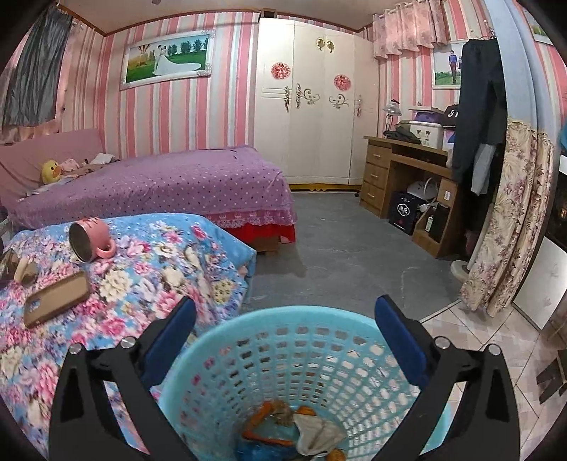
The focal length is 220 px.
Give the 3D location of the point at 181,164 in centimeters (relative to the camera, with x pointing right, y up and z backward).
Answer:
(-66.1, 44.1, -124.7)

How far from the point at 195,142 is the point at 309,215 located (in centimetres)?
186.6

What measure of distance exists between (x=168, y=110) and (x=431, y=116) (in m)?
3.013

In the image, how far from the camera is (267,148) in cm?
224.9

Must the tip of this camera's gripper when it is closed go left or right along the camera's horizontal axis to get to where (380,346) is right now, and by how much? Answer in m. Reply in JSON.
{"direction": "right", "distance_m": 0.104}

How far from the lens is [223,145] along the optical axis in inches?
105.34

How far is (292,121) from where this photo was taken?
7.174 feet

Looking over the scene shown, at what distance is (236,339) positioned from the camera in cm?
20.8

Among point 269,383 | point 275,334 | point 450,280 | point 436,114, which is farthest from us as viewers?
point 436,114

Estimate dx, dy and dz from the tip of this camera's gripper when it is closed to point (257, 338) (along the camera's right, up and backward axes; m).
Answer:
(-0.031, -0.081, -0.095)

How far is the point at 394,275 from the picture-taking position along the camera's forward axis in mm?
1120

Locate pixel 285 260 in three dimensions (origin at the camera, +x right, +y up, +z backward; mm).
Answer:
(8, -154, -1237)

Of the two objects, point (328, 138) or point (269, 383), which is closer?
point (269, 383)

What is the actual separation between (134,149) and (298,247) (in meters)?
2.652

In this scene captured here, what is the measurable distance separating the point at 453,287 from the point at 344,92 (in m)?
2.335

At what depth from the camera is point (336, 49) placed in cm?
188.0

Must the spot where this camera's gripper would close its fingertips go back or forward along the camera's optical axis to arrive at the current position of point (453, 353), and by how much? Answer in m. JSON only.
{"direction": "back", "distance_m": 0.077}

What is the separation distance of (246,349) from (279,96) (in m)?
2.416

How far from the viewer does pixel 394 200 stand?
174.5 cm

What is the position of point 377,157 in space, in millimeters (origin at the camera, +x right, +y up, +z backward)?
(883, 709, -1839)

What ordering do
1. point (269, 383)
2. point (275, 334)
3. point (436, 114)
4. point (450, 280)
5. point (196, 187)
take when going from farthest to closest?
point (436, 114)
point (450, 280)
point (196, 187)
point (269, 383)
point (275, 334)

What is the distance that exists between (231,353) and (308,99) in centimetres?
252.8

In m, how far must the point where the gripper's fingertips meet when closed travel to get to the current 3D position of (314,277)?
0.998

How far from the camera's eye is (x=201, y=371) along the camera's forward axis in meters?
0.172

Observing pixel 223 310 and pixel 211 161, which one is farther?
pixel 211 161

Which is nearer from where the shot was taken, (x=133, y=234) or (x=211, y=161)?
(x=133, y=234)

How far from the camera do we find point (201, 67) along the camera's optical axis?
2089 millimetres
